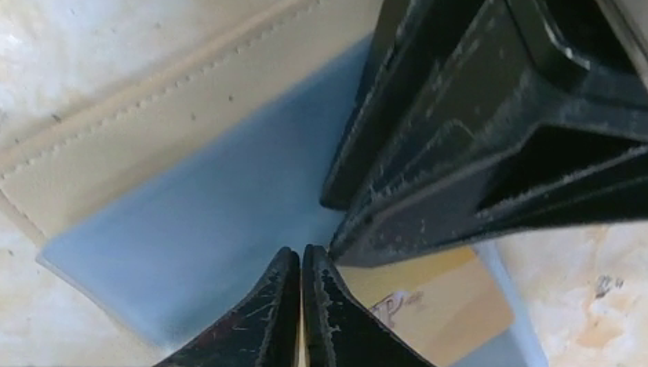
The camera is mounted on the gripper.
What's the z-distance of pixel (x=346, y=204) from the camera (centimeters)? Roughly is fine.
15

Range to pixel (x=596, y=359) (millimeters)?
236

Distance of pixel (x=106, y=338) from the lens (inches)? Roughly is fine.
7

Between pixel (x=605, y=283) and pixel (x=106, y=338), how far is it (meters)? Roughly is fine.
0.17

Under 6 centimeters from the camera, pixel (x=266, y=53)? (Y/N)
N.

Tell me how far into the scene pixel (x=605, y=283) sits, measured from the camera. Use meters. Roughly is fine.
0.21

